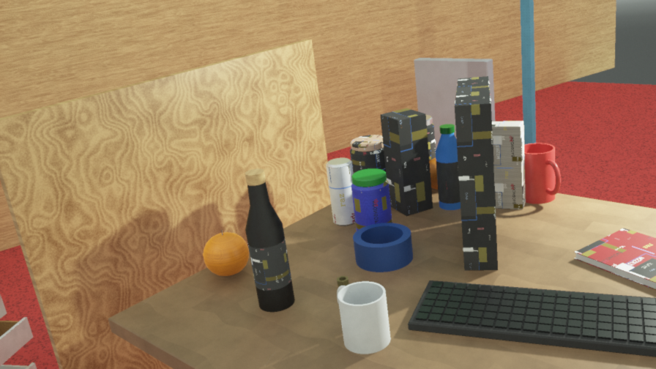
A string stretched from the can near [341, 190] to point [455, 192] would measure 0.24 m.
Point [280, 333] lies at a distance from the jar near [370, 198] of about 0.33 m.
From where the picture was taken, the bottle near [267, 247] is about 1.02 m away.
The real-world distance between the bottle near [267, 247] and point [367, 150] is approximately 0.45 m.
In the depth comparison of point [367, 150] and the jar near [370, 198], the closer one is the jar near [370, 198].
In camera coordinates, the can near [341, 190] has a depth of 1.31 m.
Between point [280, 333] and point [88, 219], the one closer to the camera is point [280, 333].
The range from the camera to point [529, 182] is 1.32 m.
